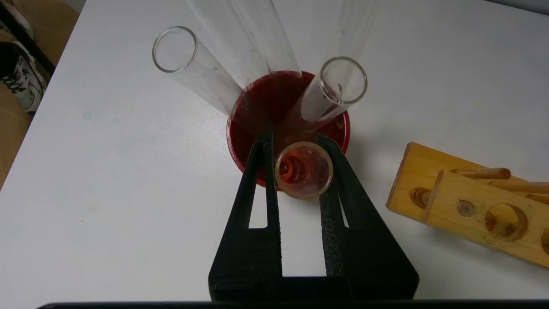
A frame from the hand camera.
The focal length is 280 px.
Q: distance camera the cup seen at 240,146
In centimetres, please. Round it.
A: 20 cm or so.
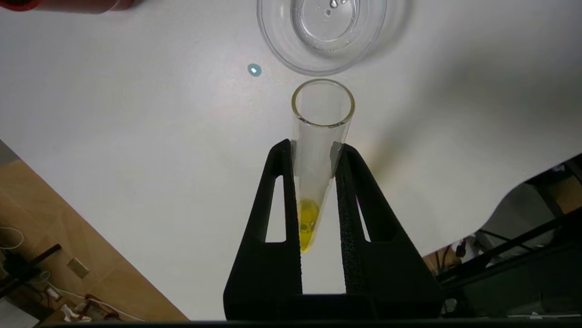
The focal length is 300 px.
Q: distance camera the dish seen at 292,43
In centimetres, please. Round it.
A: 25 cm or so.
